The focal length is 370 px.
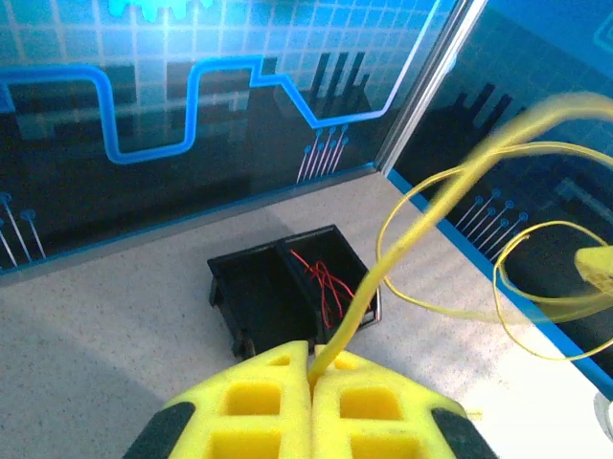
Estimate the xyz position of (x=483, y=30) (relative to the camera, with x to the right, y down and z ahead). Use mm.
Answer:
(349, -393, 728)

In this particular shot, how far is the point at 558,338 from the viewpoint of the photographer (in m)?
0.76

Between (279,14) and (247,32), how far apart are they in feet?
0.17

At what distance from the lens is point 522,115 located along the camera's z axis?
72.1 cm

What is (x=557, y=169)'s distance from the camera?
2.305 feet

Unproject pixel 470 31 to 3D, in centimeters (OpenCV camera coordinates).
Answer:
(33.2, -40.0, 74.5)

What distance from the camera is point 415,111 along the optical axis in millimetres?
872

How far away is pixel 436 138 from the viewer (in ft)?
2.89

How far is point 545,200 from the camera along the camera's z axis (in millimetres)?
735

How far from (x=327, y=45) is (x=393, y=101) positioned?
0.947 ft

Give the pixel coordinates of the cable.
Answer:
(429,218)

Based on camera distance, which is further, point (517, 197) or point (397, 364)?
point (517, 197)

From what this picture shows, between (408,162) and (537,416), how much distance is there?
0.61 metres

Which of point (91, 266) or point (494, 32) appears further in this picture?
point (494, 32)

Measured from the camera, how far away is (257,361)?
0.08 meters

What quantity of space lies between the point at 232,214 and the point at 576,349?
75.0cm

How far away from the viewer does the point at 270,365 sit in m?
0.08

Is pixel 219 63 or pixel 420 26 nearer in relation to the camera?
pixel 219 63
